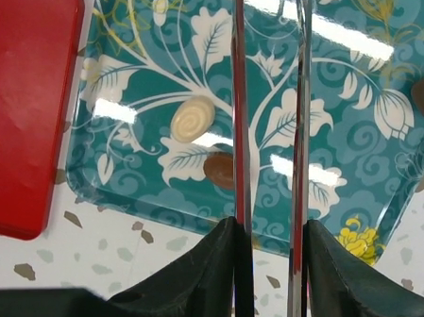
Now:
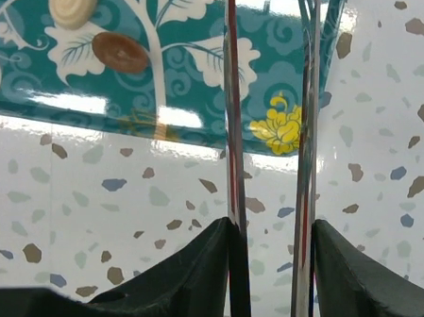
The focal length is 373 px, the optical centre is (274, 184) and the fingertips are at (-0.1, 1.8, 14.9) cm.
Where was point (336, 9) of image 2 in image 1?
out of view
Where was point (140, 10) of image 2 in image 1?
[249, 134]
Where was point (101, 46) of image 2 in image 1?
[213, 166]
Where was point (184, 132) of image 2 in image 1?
[264, 239]
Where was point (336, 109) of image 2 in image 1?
[402, 233]
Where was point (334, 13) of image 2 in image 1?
[422, 160]
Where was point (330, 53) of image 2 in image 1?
[411, 192]
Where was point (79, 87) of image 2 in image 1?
[179, 189]
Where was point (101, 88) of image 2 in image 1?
[198, 192]
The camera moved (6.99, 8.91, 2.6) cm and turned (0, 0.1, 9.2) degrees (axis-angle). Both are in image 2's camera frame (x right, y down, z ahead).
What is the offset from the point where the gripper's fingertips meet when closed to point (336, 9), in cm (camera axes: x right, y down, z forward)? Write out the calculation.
Match in image 1: out of view, so can't triangulate
Depth by eye: about 27.3 cm
Right of the camera = (x - centre x) * depth / focal length = (336 - 274) * 27.3 / 373 = 4.5 cm
Down from the camera = (y - centre y) * depth / focal length = (9 - 184) * 27.3 / 373 = -12.8 cm
Offset = (right, down, depth) - fingertips = (4.5, -12.8, 27.3) - (-0.1, 1.8, 14.9) = (4.6, -14.6, 12.4) cm
Between the fingers? no
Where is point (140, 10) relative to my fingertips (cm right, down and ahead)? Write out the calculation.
Match in image 1: (249, 134)
Lens distortion: small
With the camera's turn undone = (249, 134) rotated by (0, -0.1, -9.2) degrees = (241, 139)
Shift in y = 139 - 10 = 129 px
Pixels from centre = 139 - 184 = -45 px
Depth = (focal length * move down - pixels from centre * move ahead) / shift = (373 * 8.91 - (-45) * 2.6) / 129 = (3323.43 - (-117)) / 129 = 3440.43 / 129 = 26.7 cm
Right of the camera: about -9.7 cm
Down from the camera: about -12.6 cm
Offset = (right, down, depth) - fingertips = (-9.7, -12.6, 26.7) - (-0.1, 1.8, 14.9) = (-9.6, -14.4, 11.8) cm
Between the fingers? no
